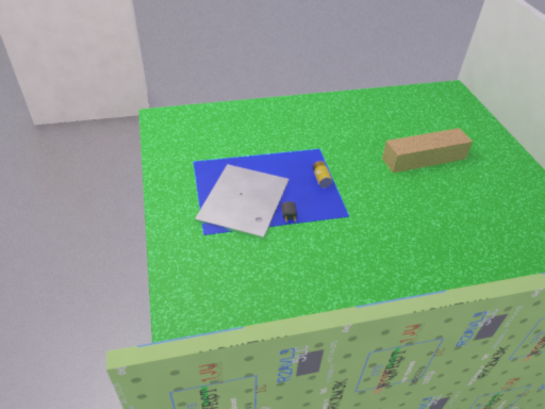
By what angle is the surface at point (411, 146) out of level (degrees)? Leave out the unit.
1

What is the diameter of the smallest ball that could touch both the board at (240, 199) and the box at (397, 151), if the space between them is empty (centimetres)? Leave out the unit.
26.2

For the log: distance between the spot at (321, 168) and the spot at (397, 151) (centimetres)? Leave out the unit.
19.1

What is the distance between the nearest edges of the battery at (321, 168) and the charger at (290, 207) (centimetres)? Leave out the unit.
8.9

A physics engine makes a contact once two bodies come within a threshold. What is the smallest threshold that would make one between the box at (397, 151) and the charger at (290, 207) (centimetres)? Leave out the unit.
28.1

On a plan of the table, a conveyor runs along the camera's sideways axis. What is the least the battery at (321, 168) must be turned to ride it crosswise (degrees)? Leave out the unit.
14

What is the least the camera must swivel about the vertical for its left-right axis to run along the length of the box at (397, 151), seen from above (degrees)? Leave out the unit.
18

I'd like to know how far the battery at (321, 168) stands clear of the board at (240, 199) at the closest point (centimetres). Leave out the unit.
6.5

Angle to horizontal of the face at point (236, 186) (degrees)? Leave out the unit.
0

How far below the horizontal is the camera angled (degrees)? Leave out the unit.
45

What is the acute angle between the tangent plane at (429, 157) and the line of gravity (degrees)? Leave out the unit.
0

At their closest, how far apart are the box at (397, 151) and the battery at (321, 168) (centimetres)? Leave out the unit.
16.2

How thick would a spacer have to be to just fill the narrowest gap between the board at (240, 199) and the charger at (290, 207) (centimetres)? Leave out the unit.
0.9

